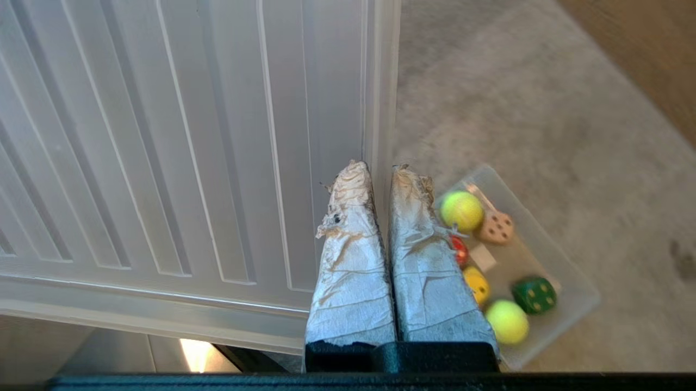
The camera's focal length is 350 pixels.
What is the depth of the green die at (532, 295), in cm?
54.7
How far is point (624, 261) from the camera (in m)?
0.613
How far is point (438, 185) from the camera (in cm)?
63.6
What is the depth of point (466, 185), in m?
0.627
